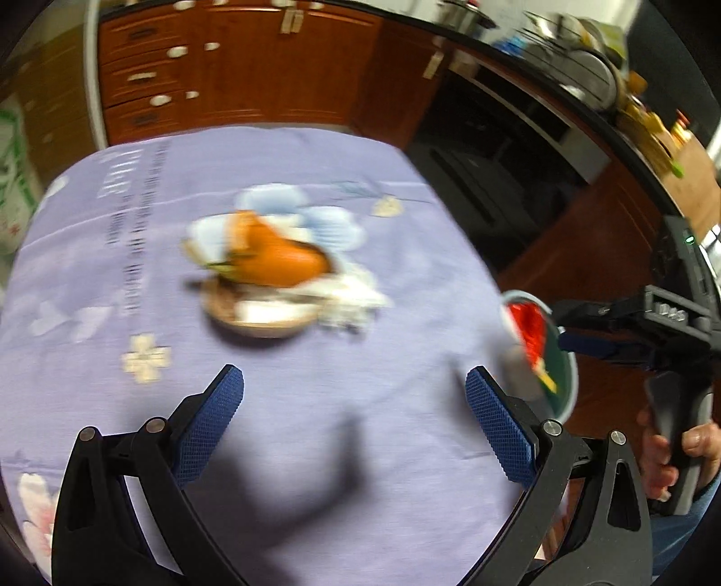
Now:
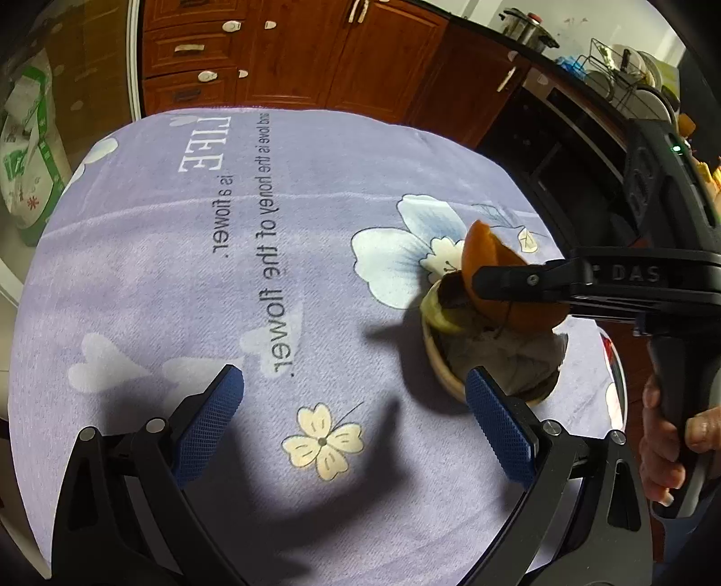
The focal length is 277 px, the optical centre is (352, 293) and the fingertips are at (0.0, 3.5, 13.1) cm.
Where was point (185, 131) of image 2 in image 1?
[107, 166]
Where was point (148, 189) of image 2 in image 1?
[78, 212]
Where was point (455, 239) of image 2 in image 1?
[287, 214]
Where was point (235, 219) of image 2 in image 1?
[124, 224]
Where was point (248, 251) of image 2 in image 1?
[127, 243]
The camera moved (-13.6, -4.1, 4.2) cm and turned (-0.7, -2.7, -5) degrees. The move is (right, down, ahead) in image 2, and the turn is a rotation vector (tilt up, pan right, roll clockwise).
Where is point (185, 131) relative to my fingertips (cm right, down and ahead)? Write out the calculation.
Same point in image 1: (107, 166)
Lens distortion: too large to triangulate
Estimated depth ≈ 20.5 cm
Right of the camera ≈ -16.7 cm
Down from the camera ≈ -16.2 cm
From the fingertips = (right, down, depth) − fingertips = (-16.7, -16.2, 20.5) − (0.0, 3.5, 13.1) = (-16.7, -19.7, 7.4) cm
If I closed now, would that point be between the fingertips? no
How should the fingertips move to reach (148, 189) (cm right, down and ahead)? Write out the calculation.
Same point in image 1: (78, 212)
Lens distortion: too large to triangulate
Estimated depth ≈ 16.1 cm
Right of the camera ≈ -15.8 cm
Down from the camera ≈ -8.0 cm
From the fingertips = (right, down, depth) − fingertips = (-15.8, -8.0, 16.1) − (0.0, 3.5, 13.1) = (-15.8, -11.5, 3.0) cm
If I closed now, would that point be between the fingertips? no
